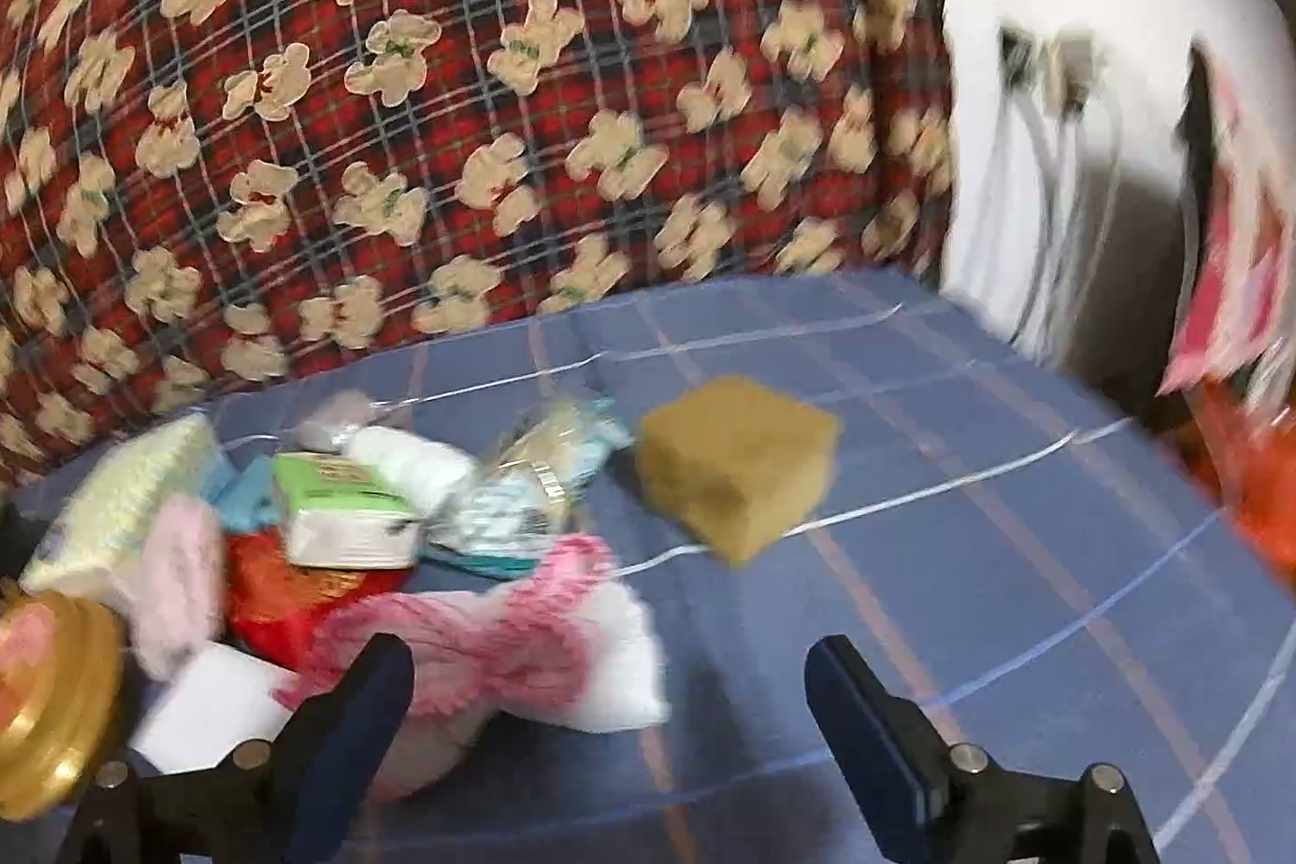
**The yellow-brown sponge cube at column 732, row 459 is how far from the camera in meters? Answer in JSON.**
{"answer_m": 0.191}

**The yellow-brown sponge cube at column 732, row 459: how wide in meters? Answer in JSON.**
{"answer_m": 0.072}

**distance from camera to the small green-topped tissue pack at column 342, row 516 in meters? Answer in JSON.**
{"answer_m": 0.179}

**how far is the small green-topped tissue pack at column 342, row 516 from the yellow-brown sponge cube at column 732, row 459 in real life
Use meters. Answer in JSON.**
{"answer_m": 0.139}

